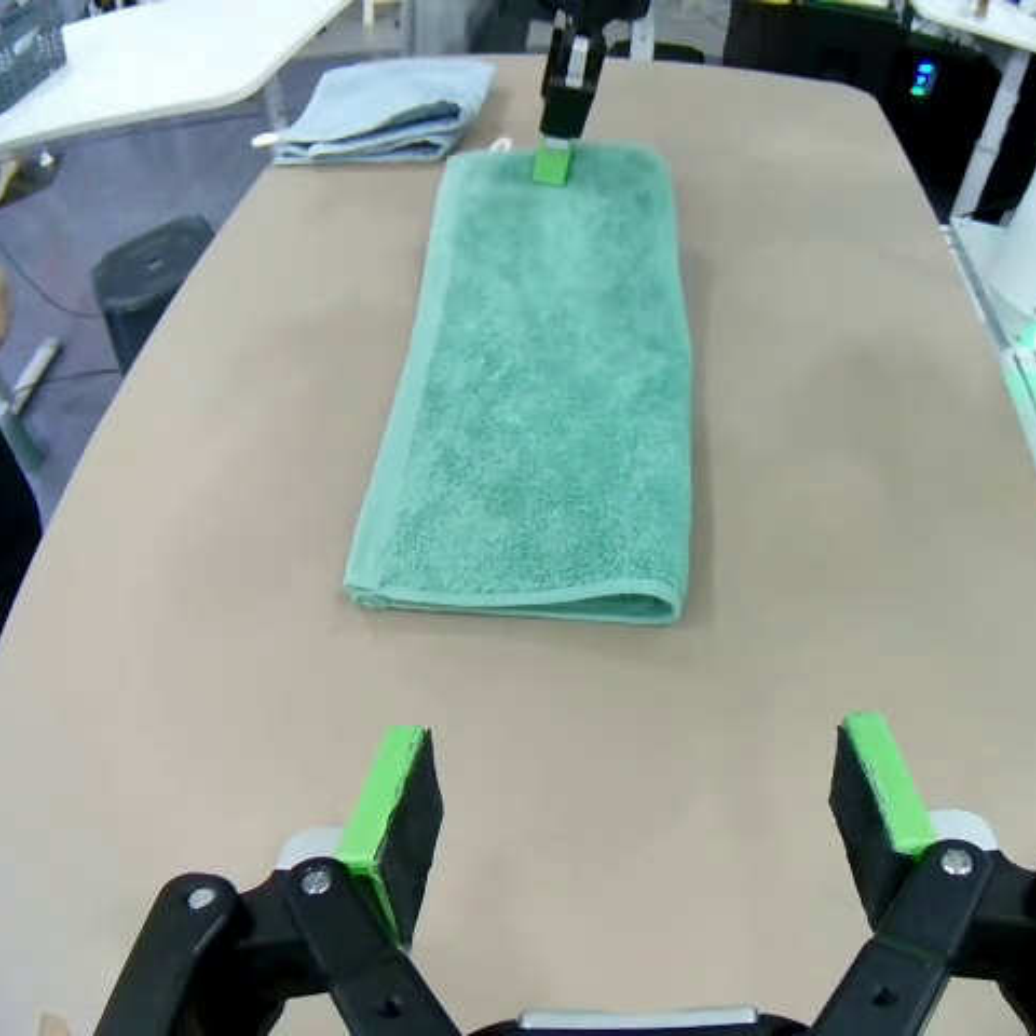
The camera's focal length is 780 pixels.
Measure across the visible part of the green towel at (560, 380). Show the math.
Real size ≈ 16.7 cm
Edges: (403, 371), (690, 388)
Size in the image = √((690 - 403)² + (388 - 371)²) = 288 px
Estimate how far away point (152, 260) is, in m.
1.24
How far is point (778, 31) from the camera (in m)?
1.53
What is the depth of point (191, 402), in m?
0.43
